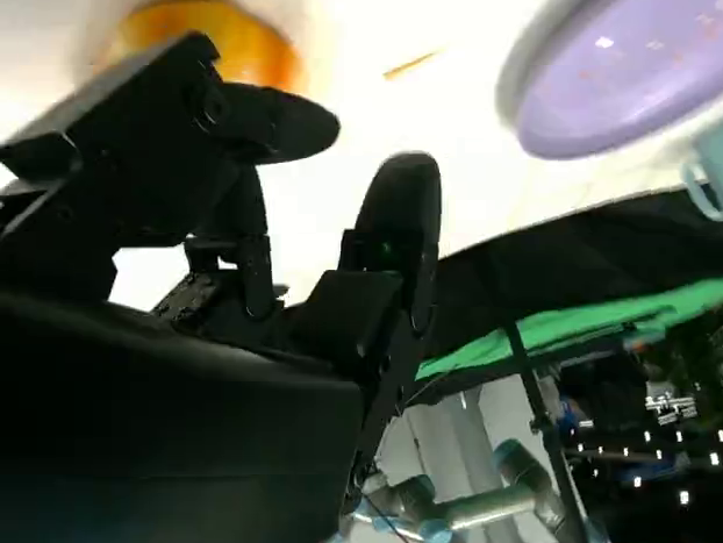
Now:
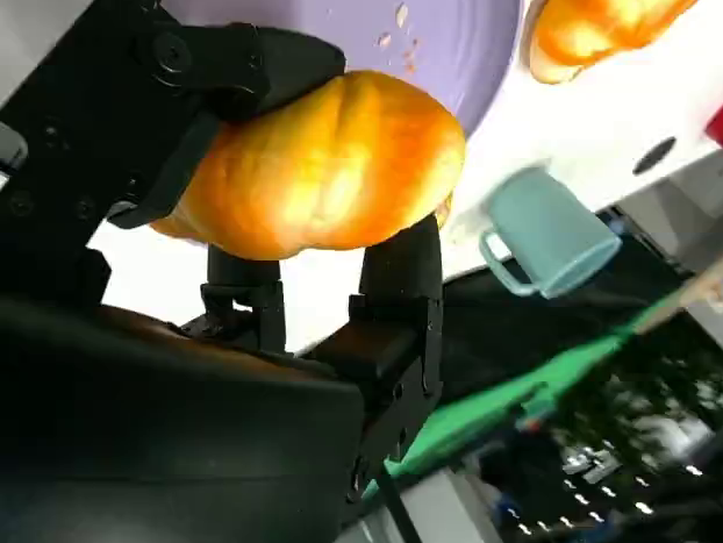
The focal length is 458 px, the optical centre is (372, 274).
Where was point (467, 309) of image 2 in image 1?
[619, 227]
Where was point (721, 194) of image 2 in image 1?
out of view
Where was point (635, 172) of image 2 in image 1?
out of view
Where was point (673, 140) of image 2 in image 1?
out of view
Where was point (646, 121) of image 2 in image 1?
out of view
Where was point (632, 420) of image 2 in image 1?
out of view
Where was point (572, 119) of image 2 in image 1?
out of view
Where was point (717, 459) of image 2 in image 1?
out of view
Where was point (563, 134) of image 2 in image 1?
out of view
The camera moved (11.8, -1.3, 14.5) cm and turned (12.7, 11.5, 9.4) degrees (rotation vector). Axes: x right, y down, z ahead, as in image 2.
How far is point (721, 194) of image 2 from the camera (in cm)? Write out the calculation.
In image 1: out of view, so can't triangulate
Depth by eye ≈ 137.6 cm
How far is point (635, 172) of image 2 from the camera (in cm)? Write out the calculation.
In image 1: out of view, so can't triangulate
Depth by eye ≈ 53.3 cm
